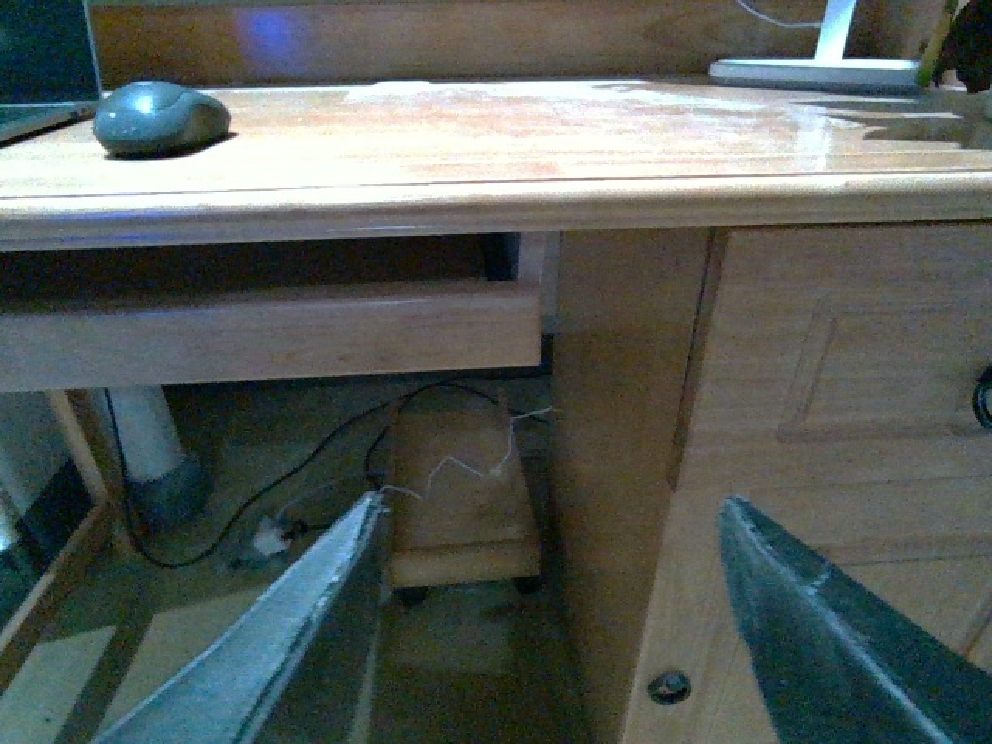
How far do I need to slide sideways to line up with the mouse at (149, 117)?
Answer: Left: 8.5 in
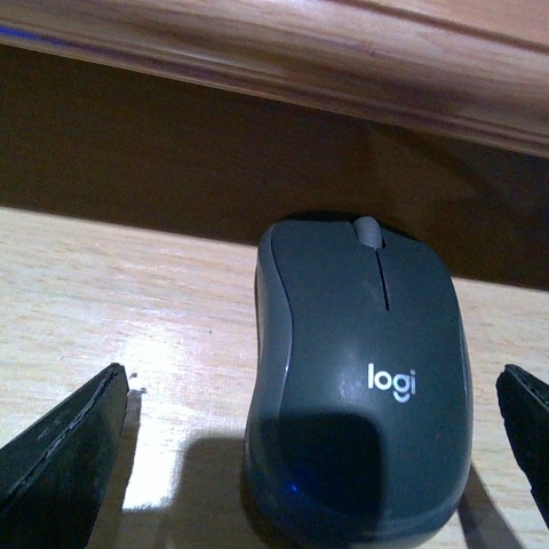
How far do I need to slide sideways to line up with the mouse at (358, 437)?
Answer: Right: 0.4 in
